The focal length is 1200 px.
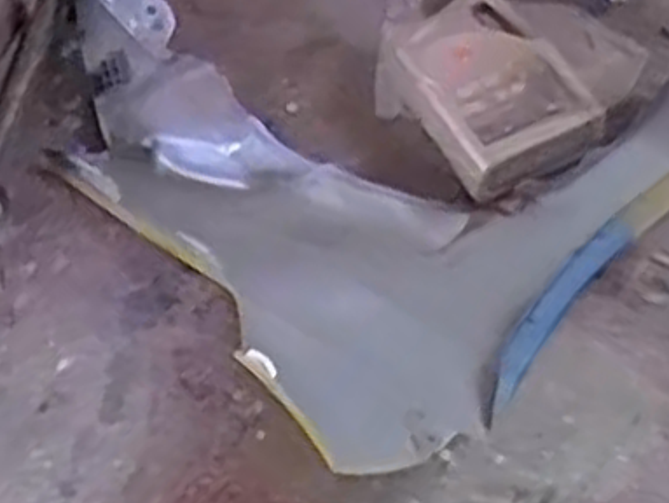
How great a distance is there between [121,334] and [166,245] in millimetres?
132

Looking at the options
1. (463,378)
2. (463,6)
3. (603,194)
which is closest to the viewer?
(463,378)

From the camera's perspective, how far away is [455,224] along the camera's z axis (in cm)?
158.4

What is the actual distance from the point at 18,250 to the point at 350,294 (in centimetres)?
43.9

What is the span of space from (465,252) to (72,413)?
538 mm

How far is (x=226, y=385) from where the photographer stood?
1470 mm

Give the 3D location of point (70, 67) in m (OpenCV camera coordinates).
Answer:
(-0.364, -0.255, 1.698)

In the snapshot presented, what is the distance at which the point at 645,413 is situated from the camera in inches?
57.32

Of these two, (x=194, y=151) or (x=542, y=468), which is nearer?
(x=542, y=468)

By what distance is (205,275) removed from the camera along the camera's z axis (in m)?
1.53

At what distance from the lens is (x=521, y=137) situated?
1.55 m

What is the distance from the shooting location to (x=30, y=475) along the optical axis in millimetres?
1405

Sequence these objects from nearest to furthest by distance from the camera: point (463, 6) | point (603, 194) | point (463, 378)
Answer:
point (463, 378) < point (603, 194) < point (463, 6)

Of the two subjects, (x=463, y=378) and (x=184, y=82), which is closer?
(x=463, y=378)

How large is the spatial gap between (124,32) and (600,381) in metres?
0.81

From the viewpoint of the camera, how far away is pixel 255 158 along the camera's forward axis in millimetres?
1619

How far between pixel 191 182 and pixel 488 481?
560 millimetres

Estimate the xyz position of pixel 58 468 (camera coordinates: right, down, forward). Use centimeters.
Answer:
(-32.1, 25.4, 141.4)

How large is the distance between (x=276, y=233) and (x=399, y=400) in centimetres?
33.8

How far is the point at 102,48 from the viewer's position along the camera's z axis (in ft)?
5.58

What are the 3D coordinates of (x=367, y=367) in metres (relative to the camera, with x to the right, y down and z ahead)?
(0.038, 0.132, 1.360)

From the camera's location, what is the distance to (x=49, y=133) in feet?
5.52

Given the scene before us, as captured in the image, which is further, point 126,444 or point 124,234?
point 124,234
